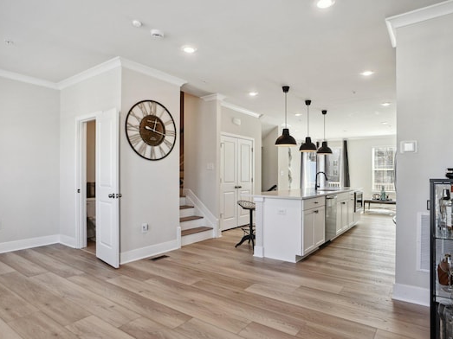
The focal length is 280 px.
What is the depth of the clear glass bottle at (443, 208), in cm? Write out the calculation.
Edge pixels: (445, 188), (441, 228)
True span ≈ 26.3 cm
Span in the image = √((445 − 441)² + (228 − 188)²) = 40 px
Distance from the camera = focal length × true span / span in the image = 280 × 26.3 / 40 = 184.1 cm
